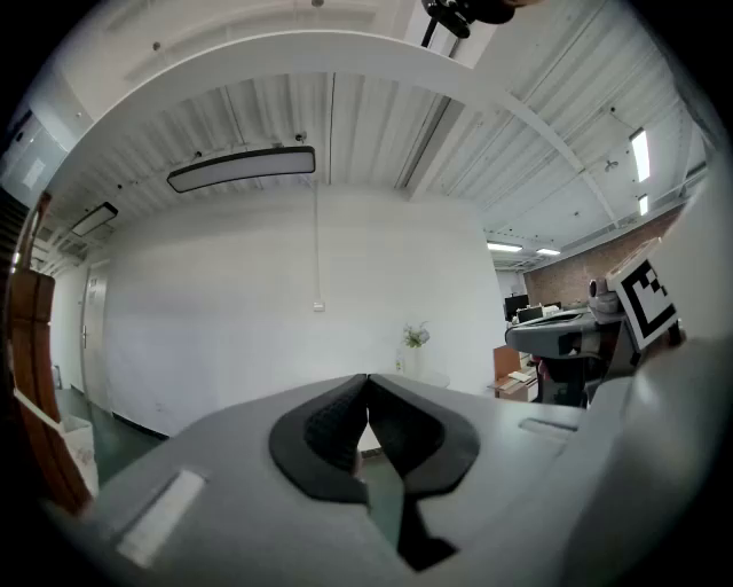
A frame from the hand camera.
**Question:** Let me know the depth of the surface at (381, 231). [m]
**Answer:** The distance between the lens and the surface at (381, 231) is 1.625 m.

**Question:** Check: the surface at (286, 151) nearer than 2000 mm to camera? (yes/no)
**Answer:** yes

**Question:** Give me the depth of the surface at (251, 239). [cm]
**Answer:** The distance between the lens and the surface at (251, 239) is 139.1 cm.

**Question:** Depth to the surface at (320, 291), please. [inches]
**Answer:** The depth of the surface at (320, 291) is 55.1 in.

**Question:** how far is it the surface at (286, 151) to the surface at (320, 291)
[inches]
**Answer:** From the surface at (286, 151) to the surface at (320, 291) it is 41.5 in.

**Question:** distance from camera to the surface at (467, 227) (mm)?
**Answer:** The z-distance from the camera to the surface at (467, 227) is 1870 mm.

